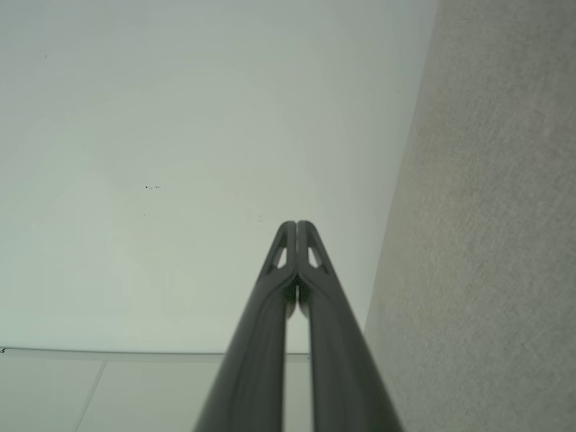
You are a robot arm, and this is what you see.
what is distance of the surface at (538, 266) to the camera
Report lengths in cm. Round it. 15 cm
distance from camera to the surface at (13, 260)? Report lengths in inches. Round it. 31 in
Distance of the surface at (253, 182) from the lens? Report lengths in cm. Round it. 66 cm
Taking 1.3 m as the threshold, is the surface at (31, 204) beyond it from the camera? no
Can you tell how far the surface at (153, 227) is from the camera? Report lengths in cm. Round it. 73 cm
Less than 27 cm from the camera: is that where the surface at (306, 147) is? no
